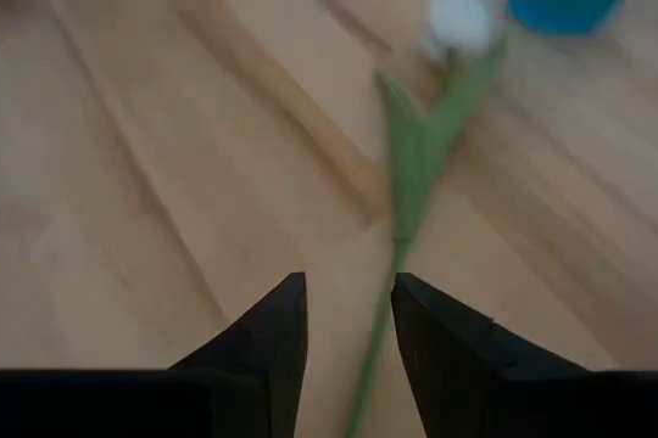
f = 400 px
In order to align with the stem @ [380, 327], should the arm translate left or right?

Right

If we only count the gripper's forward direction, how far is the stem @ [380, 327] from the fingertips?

35 millimetres

